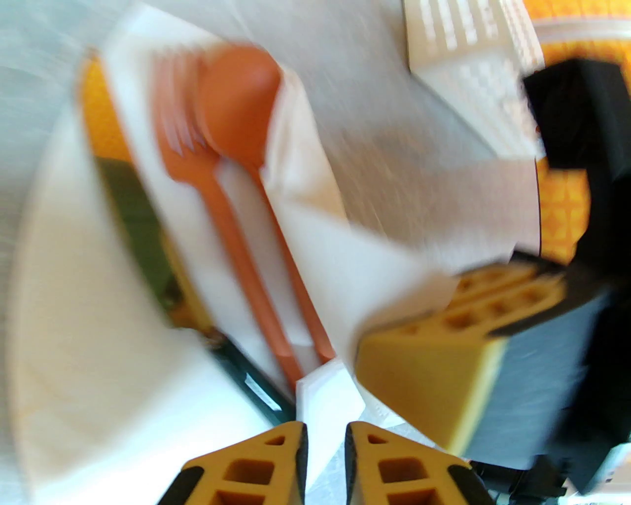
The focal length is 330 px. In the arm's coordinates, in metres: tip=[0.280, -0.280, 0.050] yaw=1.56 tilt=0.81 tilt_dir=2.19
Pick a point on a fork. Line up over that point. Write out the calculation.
Fork: pixel (191, 163)
Spot straight below the gripper: (244, 385)
Offset right in the image ≈ -0.019 m
Offset up in the image ≈ 0.079 m
Image right, in the arm's axes = (cos(yaw), sin(yaw)) = (cos(1.56), sin(1.56)) = (0.011, 1.000)
Image up, in the arm's axes = (-sin(yaw), cos(yaw)) = (-1.000, 0.011)
Move = offset right × image right + offset up × image up = -0.019 × (0.011, 1.000) + 0.079 × (-1.000, 0.011) = (-0.079, -0.018) m
Goal = tip + move = (0.280, -0.280) + (-0.079, -0.018) = (0.201, -0.298) m
Distance to move = √((-0.079)² + (-0.018)²) = 0.081 m
Lined up to begin with (within 0.02 m)? 0.081 ≥ 0.02, so no
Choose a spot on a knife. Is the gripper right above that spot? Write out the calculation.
Knife: pixel (154, 251)
Spot straight below the gripper: (244, 385)
Offset right in the image ≈ -0.031 m
Offset up in the image ≈ 0.049 m
Image right, in the arm's axes = (cos(yaw), sin(yaw)) = (cos(1.56), sin(1.56)) = (0.011, 1.000)
Image up, in the arm's axes = (-sin(yaw), cos(yaw)) = (-1.000, 0.011)
Move = offset right × image right + offset up × image up = -0.031 × (0.011, 1.000) + 0.049 × (-1.000, 0.011) = (-0.049, -0.030) m
Goal = tip + move = (0.280, -0.280) + (-0.049, -0.030) = (0.231, -0.310) m
Distance to move = √((-0.049)² + (-0.030)²) = 0.057 m
Lined up (within 0.02 m)? 0.057 ≥ 0.02, so no
